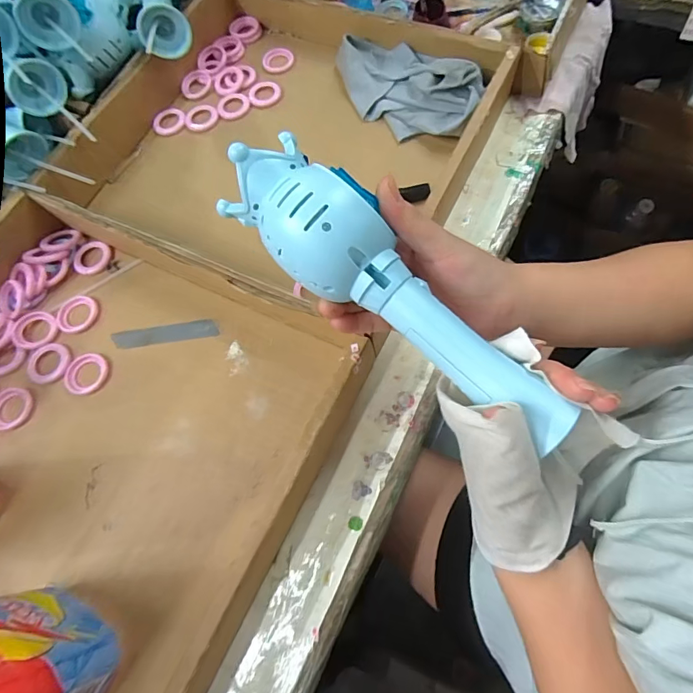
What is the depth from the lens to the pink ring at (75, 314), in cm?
42.2
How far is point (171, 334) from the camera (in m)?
0.409
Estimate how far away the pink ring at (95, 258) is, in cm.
44.5
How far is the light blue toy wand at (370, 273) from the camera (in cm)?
24.8
